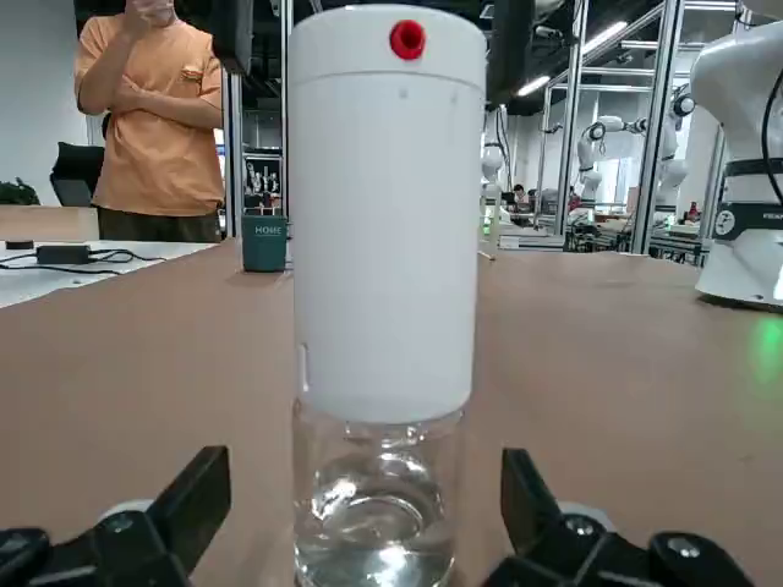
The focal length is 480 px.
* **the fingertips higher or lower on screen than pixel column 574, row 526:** higher
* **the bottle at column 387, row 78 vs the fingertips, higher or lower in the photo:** higher
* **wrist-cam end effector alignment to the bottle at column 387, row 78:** 7 millimetres to the right and 111 millimetres up
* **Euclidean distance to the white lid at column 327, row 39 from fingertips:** 123 millimetres
